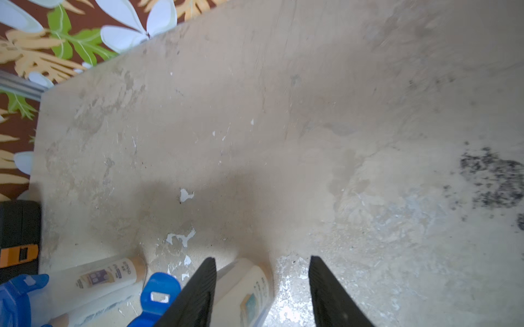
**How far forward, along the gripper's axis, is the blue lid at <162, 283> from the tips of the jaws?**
Around 17 millimetres forward.

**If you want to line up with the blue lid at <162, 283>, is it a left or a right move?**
The answer is left.

